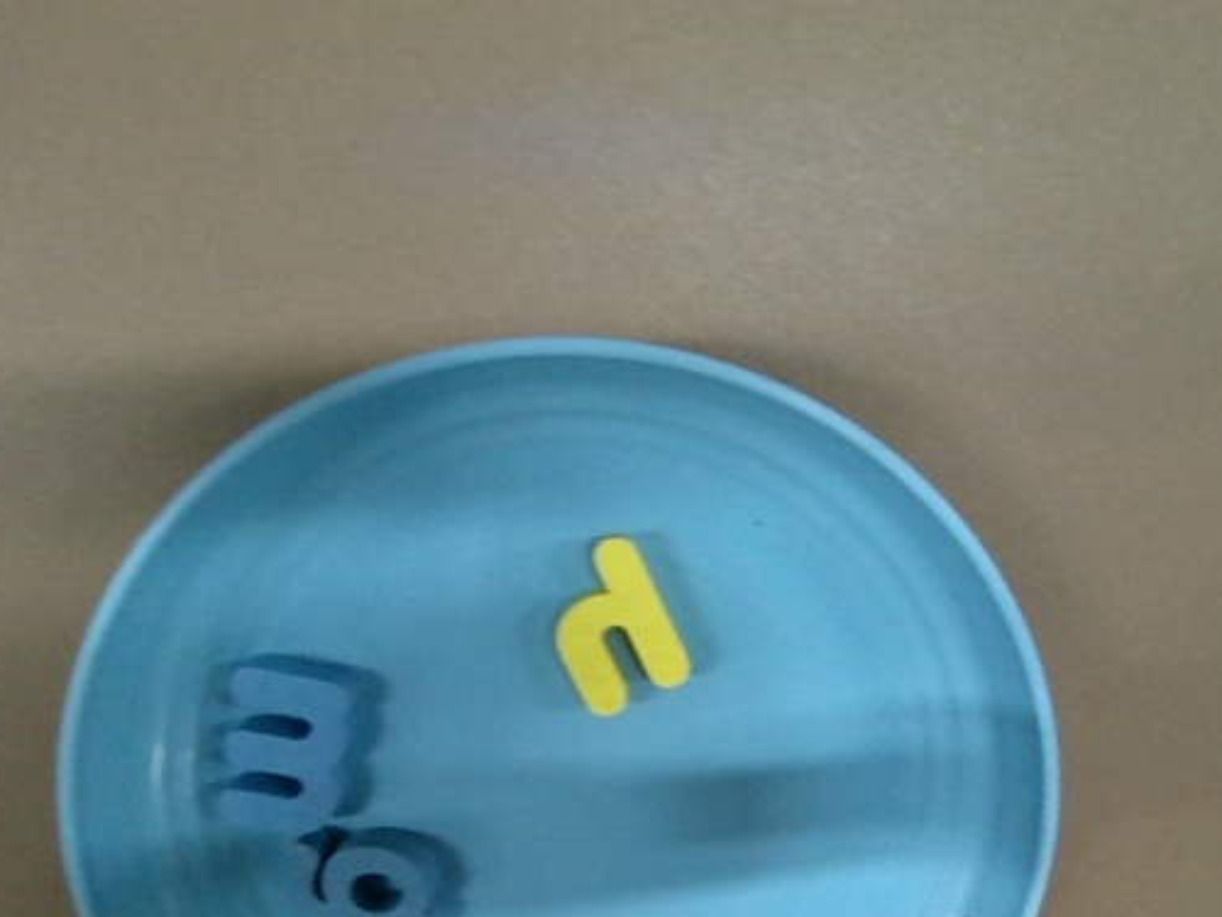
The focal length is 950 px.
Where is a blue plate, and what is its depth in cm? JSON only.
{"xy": [903, 615], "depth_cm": 20.0}
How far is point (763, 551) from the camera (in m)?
0.198
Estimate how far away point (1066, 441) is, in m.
0.200
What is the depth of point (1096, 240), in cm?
18.9
